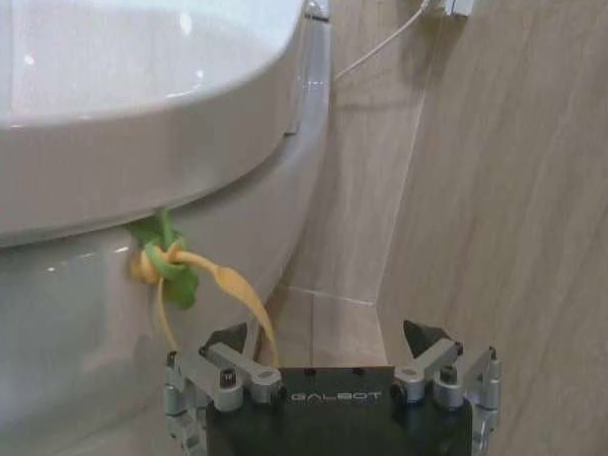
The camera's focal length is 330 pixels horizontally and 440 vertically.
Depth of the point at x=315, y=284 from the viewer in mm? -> Approximately 917 mm
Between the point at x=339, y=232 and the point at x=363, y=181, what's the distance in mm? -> Approximately 119 mm
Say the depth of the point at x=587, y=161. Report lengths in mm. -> Approximately 304 mm
